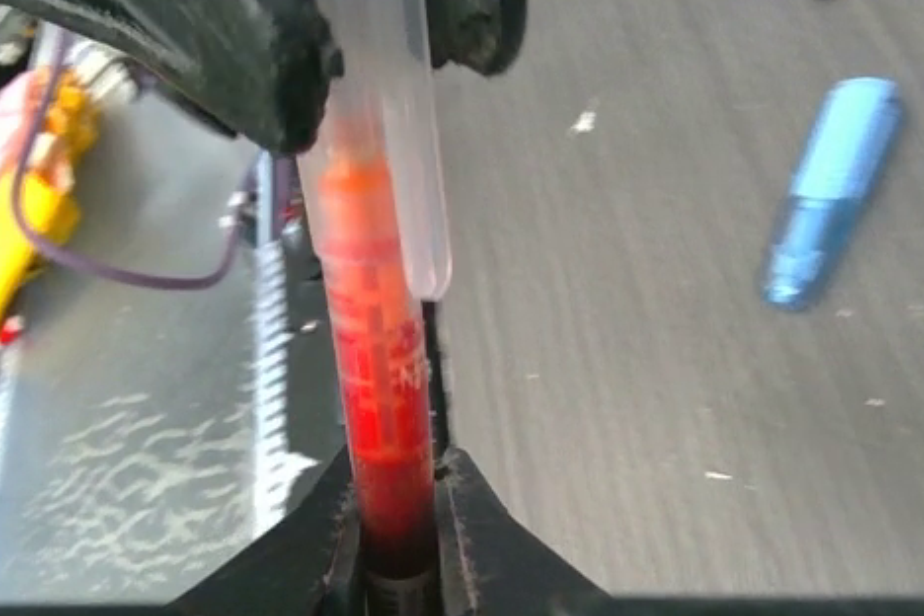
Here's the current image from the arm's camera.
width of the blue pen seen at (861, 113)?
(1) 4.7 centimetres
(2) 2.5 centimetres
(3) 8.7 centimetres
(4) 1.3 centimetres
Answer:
(2) 2.5 centimetres
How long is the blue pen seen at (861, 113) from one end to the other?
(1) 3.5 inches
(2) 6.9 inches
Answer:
(1) 3.5 inches
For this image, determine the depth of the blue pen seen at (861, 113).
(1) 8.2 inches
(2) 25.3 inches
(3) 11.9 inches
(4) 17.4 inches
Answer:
(3) 11.9 inches
